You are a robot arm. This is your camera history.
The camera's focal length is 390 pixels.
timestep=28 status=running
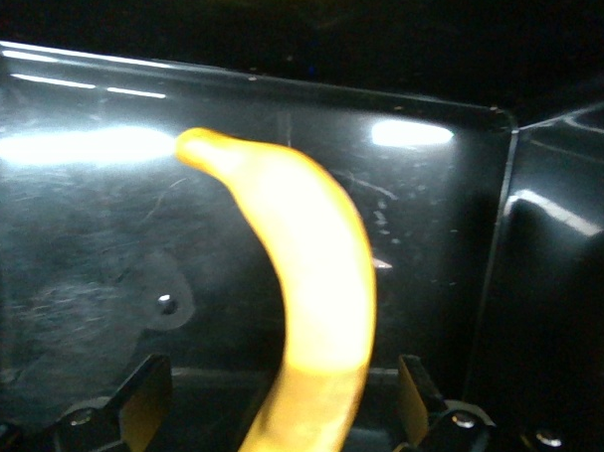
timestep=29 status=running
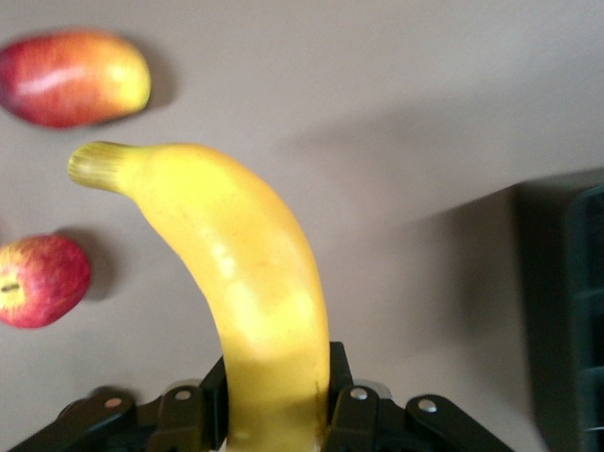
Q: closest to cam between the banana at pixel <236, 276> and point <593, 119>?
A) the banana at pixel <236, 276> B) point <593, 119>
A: A
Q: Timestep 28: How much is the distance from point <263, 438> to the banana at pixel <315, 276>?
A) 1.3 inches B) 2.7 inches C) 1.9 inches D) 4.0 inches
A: B
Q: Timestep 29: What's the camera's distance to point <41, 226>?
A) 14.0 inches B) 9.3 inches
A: A
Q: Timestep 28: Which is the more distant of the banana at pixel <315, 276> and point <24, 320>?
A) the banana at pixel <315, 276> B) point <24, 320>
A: B
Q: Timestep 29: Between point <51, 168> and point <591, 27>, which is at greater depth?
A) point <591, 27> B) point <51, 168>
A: B
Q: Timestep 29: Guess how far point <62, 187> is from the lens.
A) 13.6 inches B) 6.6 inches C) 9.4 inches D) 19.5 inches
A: A
